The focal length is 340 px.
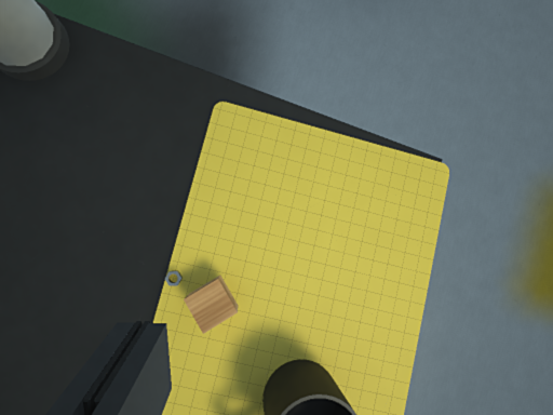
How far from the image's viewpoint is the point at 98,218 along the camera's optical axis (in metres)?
0.39

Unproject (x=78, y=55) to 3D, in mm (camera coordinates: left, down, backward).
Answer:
(240, -184, -408)

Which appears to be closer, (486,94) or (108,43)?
(108,43)

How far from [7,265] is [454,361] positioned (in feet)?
4.50

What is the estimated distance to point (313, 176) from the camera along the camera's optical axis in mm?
422

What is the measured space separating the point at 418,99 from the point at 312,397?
1.28 meters

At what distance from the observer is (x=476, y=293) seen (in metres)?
1.26

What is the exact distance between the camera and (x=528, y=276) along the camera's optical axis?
129.3cm

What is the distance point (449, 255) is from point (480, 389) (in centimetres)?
49.5

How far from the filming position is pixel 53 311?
37.9cm

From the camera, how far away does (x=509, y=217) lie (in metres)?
1.31

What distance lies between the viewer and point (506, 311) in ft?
4.17

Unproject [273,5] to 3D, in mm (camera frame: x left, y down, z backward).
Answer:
(10, -770, -1288)

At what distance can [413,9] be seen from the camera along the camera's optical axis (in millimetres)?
1349

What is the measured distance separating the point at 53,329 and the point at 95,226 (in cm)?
12.1

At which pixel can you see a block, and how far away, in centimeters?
(211,304), 35.5 centimeters

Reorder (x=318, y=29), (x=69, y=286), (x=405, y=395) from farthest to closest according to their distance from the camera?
(x=318, y=29) > (x=405, y=395) > (x=69, y=286)

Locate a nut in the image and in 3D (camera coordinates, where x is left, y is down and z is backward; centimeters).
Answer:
(169, 280), at (12.3, 8.3, -38.5)

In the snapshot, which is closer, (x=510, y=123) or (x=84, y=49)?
(x=84, y=49)
